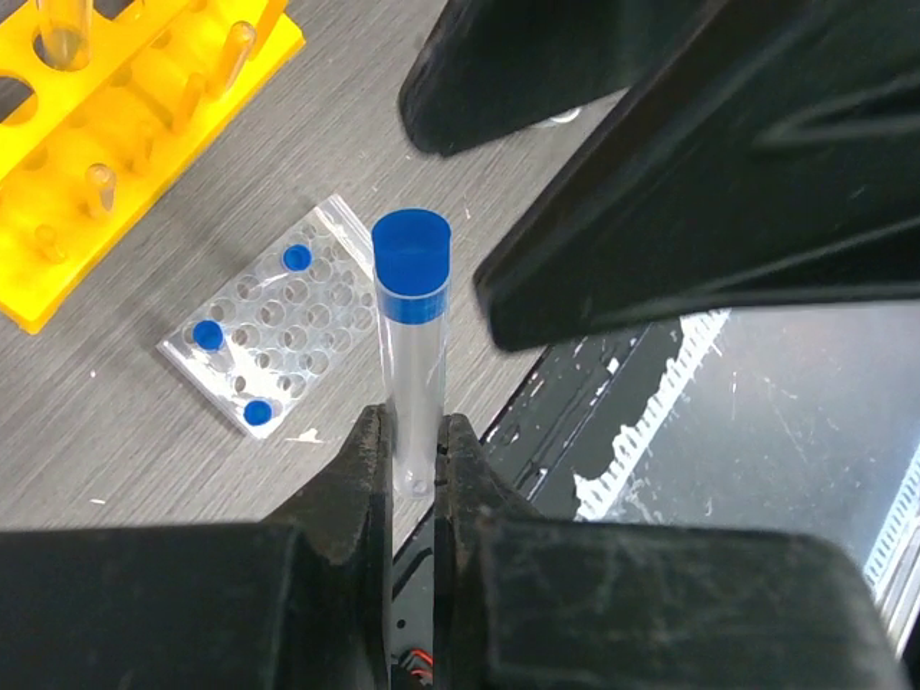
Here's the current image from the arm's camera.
Is the yellow tube rack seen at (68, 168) within a radius of 10 centimetres around the gripper fingertips? (Y/N)

N

